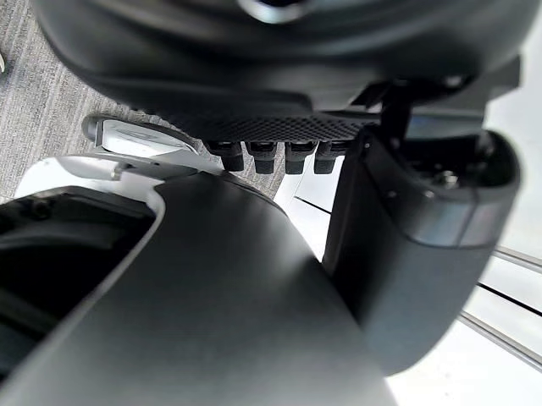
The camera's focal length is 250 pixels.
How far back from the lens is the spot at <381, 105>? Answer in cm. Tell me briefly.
6.0 cm from the camera.
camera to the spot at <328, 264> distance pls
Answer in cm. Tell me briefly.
About 7.2 cm.
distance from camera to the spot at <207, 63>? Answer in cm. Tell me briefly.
4.5 cm.
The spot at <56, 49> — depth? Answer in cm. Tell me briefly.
Around 4.7 cm.
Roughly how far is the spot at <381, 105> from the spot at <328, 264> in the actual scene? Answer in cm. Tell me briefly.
Roughly 4.4 cm in a straight line.
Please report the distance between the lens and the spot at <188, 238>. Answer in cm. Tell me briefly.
The spot at <188, 238> sits about 6.3 cm away.
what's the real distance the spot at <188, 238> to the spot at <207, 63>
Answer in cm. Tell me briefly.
I get 3.9 cm.
